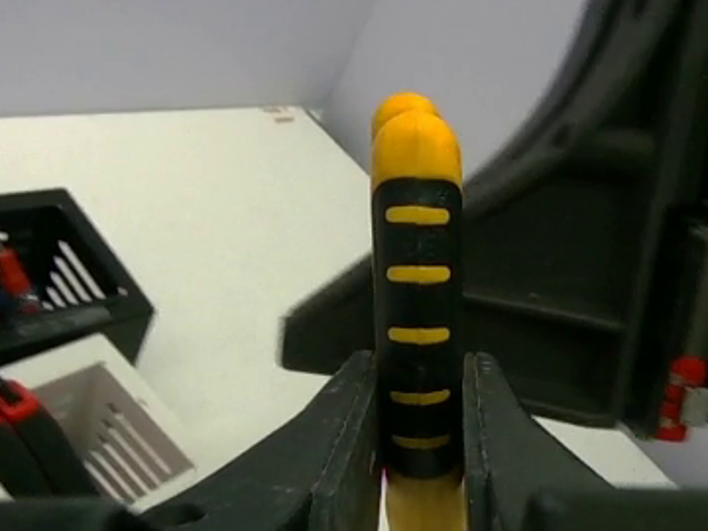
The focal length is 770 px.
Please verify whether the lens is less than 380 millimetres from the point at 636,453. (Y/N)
N
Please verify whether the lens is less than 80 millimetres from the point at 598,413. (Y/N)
N
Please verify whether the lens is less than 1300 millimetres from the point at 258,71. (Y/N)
Y
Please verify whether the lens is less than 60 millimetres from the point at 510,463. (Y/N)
N
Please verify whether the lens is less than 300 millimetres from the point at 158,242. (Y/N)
N
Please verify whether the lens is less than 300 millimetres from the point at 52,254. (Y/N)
N
